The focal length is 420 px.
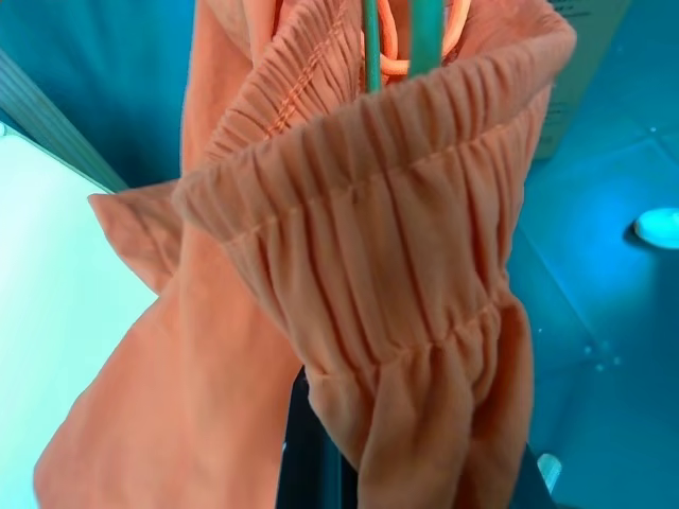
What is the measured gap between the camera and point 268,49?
7.9cm

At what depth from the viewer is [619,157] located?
0.974 meters

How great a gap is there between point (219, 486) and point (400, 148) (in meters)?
0.090

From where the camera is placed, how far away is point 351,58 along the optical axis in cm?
9.4

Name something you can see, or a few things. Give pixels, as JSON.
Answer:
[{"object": "wire hanger", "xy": [370, 44]}]

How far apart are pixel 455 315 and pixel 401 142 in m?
0.027

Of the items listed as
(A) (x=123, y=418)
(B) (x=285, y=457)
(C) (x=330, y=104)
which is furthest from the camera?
(A) (x=123, y=418)

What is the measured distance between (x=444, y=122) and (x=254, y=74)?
1.49 inches

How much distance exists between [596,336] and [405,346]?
0.918 m

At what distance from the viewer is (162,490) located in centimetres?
11.6

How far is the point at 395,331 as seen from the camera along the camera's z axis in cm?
6.2

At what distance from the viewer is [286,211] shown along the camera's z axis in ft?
0.200

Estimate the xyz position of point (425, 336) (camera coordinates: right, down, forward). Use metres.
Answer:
(0.014, 0.012, 0.063)

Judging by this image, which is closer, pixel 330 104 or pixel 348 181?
pixel 348 181

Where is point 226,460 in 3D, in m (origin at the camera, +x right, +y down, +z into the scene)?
(-0.026, 0.050, 0.100)

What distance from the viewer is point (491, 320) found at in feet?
0.208

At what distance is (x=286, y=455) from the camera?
0.059 m

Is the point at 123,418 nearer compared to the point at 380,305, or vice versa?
the point at 380,305
